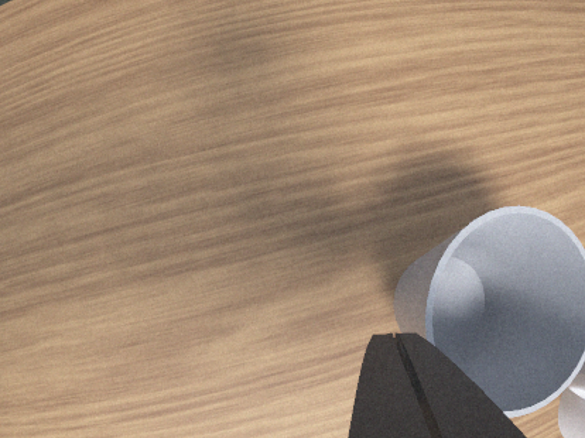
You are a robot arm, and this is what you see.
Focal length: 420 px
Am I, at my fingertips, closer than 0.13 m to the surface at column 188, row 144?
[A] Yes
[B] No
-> [B]
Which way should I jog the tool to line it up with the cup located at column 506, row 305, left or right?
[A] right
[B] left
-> [A]
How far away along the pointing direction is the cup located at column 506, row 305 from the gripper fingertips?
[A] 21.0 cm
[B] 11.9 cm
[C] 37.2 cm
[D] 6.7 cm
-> [D]
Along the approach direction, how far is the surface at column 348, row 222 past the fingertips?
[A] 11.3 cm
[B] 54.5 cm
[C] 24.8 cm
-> [A]
